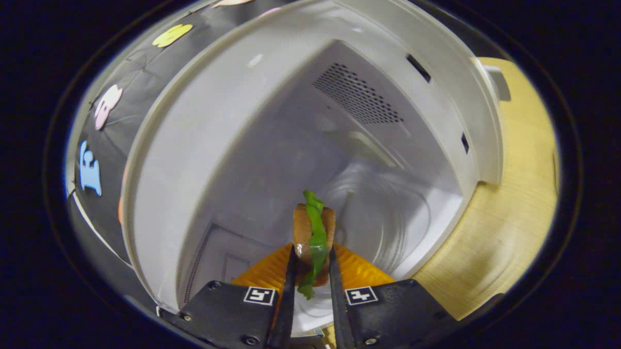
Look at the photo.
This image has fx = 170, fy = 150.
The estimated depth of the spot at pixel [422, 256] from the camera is 111 millimetres.
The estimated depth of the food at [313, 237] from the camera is 107 millimetres.
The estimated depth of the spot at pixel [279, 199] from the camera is 321 millimetres.
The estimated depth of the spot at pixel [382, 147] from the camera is 157 millimetres.
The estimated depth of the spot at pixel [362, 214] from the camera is 226 millimetres.
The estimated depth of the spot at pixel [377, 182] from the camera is 237 millimetres.
